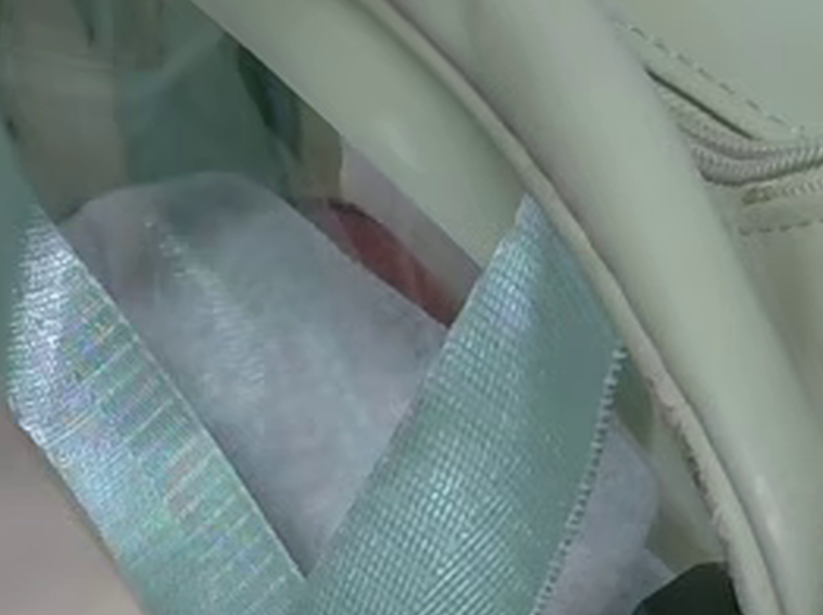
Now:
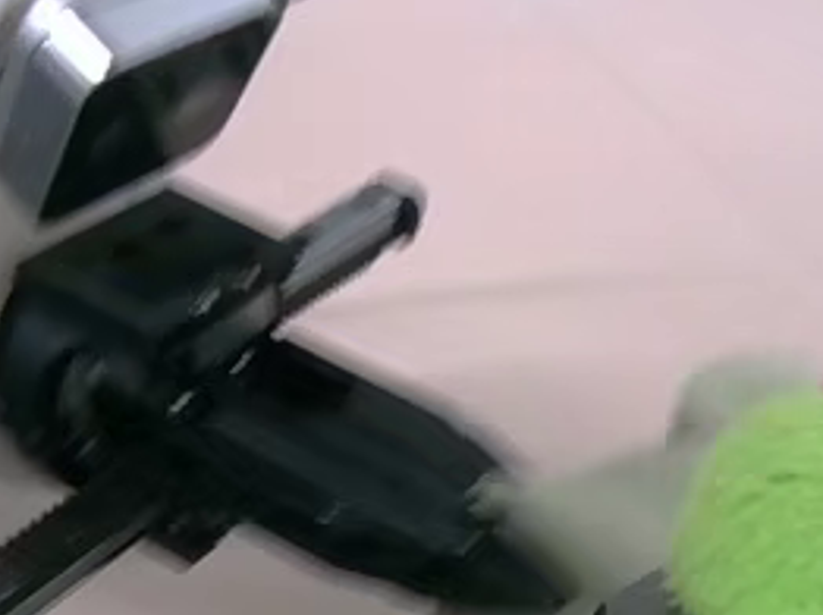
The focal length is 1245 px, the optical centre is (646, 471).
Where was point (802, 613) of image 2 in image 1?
moved
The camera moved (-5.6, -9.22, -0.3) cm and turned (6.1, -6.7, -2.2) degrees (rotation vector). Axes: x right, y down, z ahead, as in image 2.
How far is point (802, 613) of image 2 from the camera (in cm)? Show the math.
In image 1: it moved, so can't triangulate
Depth ≈ 7.7 cm
